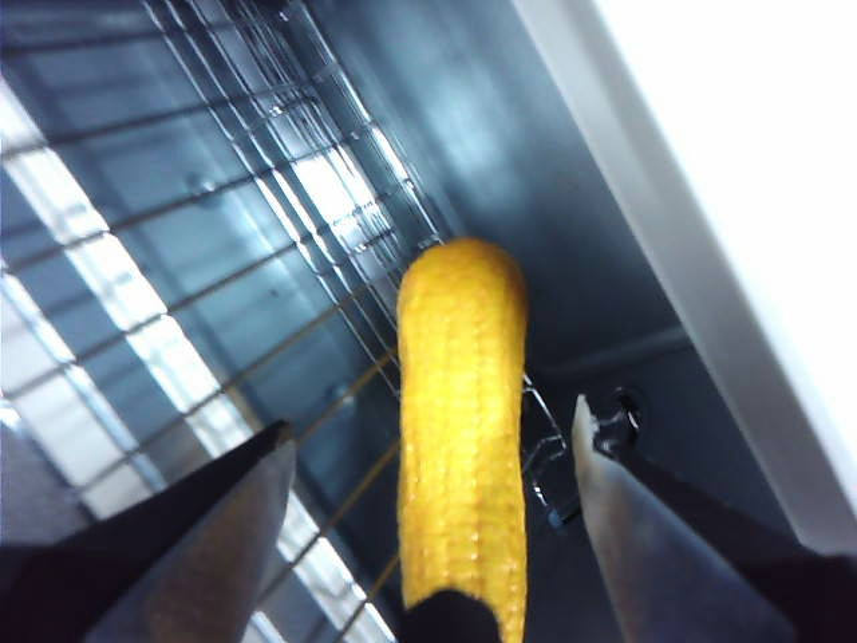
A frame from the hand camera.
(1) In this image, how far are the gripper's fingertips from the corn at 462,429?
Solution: 0.9 centimetres
